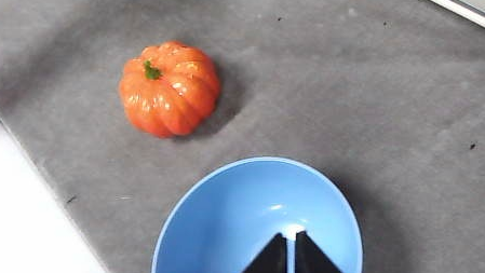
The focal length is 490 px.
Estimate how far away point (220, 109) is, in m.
0.431
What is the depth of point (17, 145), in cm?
46.8
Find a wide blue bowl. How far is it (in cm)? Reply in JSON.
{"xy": [254, 198], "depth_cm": 35.9}
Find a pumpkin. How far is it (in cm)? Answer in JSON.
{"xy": [170, 84], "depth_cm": 39.0}
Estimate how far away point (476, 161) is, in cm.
35.0
